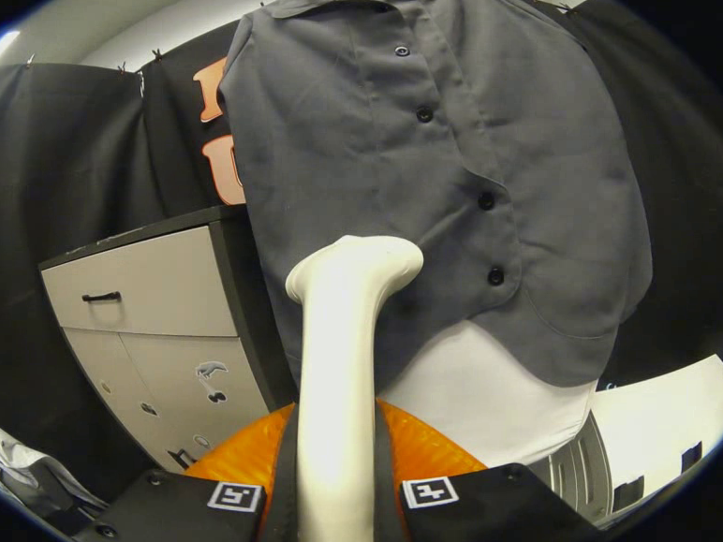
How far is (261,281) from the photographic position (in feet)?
1.19

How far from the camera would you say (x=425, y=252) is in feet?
0.88

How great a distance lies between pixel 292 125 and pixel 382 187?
4.73 inches

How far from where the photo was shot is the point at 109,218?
0.79 metres

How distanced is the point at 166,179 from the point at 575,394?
4.526ft

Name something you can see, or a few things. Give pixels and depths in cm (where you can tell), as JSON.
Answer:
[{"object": "grey button-up shirt", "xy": [439, 165], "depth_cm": 24.9}, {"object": "grey cabinet", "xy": [159, 324], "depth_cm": 36.6}, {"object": "white garment", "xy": [486, 399], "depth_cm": 28.3}, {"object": "cream-white garment steamer", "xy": [338, 380]}, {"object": "white appliance", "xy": [656, 436]}]

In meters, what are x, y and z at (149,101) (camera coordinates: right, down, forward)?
(-0.893, -0.869, 0.888)

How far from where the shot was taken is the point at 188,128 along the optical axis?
922 mm

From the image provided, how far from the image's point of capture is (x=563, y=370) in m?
0.26

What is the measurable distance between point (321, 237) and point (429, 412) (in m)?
0.24

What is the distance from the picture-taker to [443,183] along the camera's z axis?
0.25 meters

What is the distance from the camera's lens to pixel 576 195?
22.7 centimetres

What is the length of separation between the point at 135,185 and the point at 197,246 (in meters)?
0.96

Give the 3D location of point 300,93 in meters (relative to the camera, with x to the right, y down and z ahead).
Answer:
(-0.059, -0.214, 0.265)

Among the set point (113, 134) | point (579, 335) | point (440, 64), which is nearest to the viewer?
point (440, 64)

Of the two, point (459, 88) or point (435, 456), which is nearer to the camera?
point (435, 456)

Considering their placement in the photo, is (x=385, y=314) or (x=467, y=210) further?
(x=385, y=314)

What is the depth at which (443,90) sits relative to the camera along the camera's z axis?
237mm
